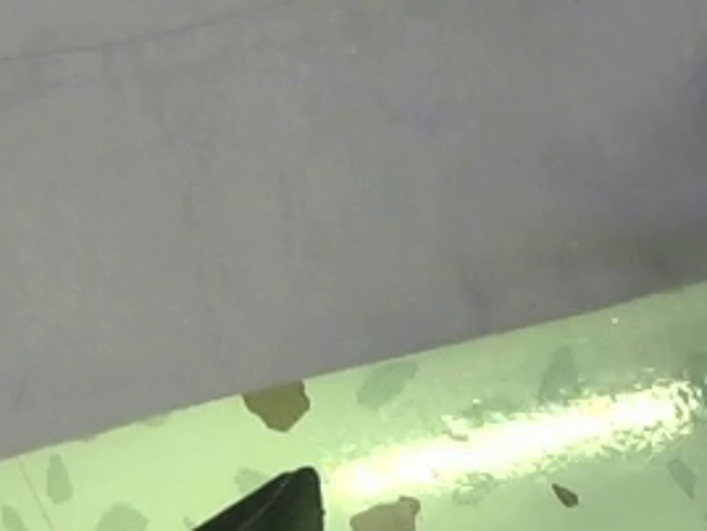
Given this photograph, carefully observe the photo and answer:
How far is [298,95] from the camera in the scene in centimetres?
21.6

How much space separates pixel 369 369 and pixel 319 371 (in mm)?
13

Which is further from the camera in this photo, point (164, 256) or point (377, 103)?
point (164, 256)

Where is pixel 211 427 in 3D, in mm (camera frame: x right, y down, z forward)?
(-32, 38, 249)

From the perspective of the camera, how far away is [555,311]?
19.8 cm

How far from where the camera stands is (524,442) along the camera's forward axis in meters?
0.208

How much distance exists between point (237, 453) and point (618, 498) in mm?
92

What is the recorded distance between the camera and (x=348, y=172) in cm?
21.4

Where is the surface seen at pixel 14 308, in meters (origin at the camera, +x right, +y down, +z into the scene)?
(-0.081, 0.011, 0.271)

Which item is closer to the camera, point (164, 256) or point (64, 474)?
point (164, 256)

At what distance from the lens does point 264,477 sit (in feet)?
0.803

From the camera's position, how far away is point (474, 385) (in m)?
0.211

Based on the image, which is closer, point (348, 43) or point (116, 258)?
point (348, 43)

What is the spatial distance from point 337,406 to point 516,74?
83mm

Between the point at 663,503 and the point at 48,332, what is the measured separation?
154mm

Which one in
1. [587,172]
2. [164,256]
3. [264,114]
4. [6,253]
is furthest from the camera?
[6,253]

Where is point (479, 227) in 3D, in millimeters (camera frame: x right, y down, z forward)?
(25, -7, 202)

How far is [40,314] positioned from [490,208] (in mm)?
123

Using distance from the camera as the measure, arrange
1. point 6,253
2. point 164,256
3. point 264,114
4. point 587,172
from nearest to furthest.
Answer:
point 587,172, point 264,114, point 164,256, point 6,253

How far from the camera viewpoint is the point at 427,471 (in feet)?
0.728

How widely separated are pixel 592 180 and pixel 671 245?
1.9cm

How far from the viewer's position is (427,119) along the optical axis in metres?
0.203

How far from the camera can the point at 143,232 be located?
9.63 inches
